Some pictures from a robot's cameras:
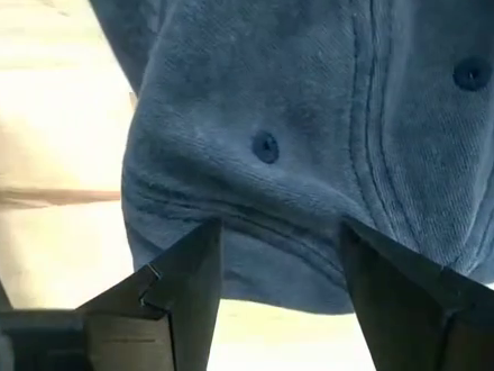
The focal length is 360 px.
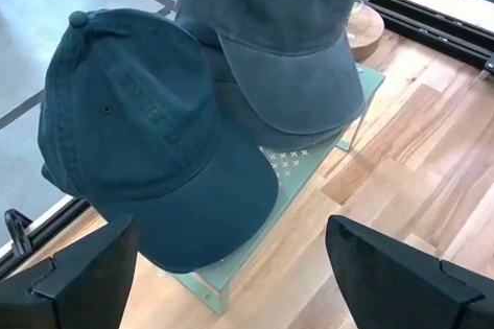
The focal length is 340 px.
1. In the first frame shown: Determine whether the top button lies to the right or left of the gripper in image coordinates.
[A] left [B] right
[B]
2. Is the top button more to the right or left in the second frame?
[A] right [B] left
[B]
